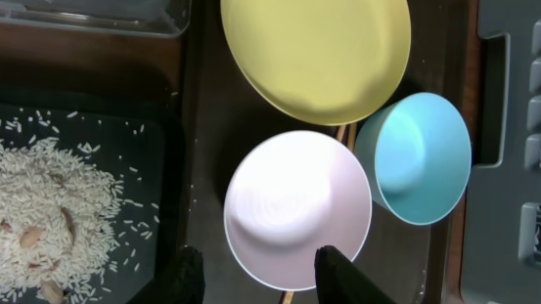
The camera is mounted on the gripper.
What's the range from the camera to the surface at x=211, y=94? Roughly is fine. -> 26 cm
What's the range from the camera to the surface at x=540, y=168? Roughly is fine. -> 32 cm
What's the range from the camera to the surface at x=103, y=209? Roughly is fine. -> 23 cm
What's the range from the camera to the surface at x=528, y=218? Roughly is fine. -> 33 cm
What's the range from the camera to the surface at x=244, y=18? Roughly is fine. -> 26 cm
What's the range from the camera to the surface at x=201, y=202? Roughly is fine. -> 26 cm
